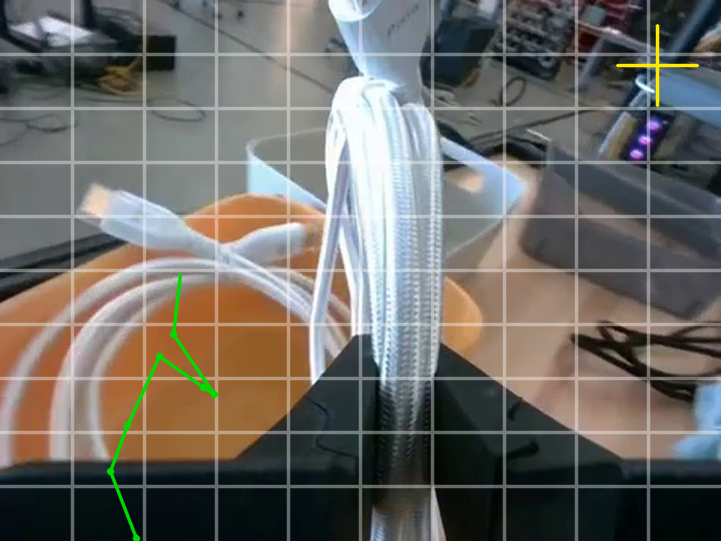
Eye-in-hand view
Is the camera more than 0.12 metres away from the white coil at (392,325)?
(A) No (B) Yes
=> (A)
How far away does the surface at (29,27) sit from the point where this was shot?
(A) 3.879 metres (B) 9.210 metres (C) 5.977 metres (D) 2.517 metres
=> (D)
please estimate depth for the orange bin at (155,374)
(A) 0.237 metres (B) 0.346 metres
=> (A)
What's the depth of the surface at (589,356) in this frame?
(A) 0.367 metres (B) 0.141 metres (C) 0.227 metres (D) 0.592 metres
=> (A)
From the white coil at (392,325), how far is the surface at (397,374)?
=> 0.009 metres
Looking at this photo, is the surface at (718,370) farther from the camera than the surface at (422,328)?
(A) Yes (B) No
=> (A)
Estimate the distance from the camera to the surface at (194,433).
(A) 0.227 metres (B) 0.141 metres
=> (A)
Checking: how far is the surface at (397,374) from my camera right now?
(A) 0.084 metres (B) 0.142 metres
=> (A)
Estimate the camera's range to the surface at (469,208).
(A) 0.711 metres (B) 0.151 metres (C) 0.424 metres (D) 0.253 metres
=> (C)
